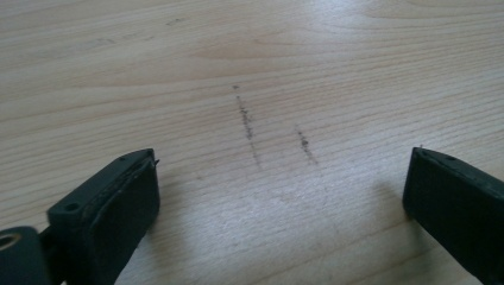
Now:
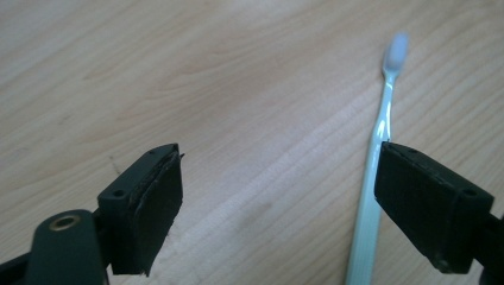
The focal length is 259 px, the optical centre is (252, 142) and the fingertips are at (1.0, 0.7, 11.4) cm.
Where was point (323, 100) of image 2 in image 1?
out of view
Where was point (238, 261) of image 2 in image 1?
out of view
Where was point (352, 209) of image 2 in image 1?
out of view
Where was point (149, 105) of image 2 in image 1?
[304, 37]
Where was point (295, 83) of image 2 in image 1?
out of view
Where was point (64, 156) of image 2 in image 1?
[164, 65]
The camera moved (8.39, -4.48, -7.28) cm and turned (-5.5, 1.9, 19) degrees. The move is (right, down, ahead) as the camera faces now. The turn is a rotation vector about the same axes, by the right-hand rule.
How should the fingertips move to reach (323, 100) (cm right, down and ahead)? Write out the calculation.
In image 1: out of view, so can't triangulate
Depth by eye ≈ 18.7 cm
Right of the camera = (x - centre x) × depth / focal length = (323 - 252) × 18.7 / 259 = 5.1 cm
Down from the camera = (y - centre y) × depth / focal length = (100 - 142) × 18.7 / 259 = -3.0 cm
Offset = (right, down, depth) - fingertips = (5.1, -3.0, 18.7) - (1.0, 0.7, 11.4) = (4.1, -3.7, 7.3) cm
Between the fingers? no
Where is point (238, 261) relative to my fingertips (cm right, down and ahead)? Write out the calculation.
In image 1: out of view, so can't triangulate
Depth by eye ≈ 15.9 cm
Right of the camera = (x - centre x) × depth / focal length = (238 - 252) × 15.9 / 259 = -0.9 cm
Down from the camera = (y - centre y) × depth / focal length = (261 - 142) × 15.9 / 259 = 7.3 cm
Offset = (right, down, depth) - fingertips = (-0.9, 7.3, 15.9) - (1.0, 0.7, 11.4) = (-1.9, 6.6, 4.5) cm
Between the fingers? no
